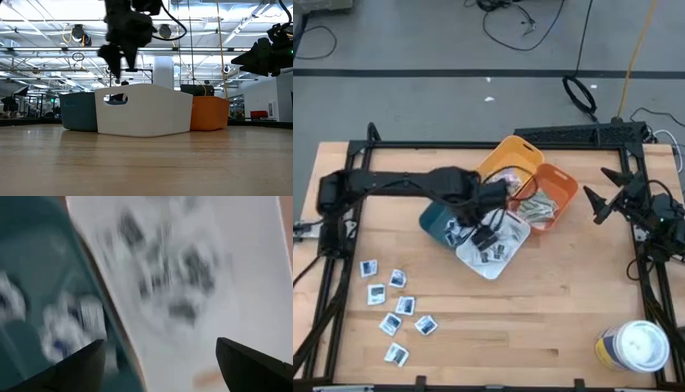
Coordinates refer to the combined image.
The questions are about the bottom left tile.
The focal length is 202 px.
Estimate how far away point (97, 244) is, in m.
0.199
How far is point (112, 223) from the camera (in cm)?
19.6
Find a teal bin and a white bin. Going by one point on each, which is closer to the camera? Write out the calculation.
Teal bin: at (33, 252), depth ≈ 20.0 cm
White bin: at (251, 289), depth ≈ 23.1 cm
Comparison: 20.0 < 23.1
Closer: teal bin
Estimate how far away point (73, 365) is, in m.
0.074
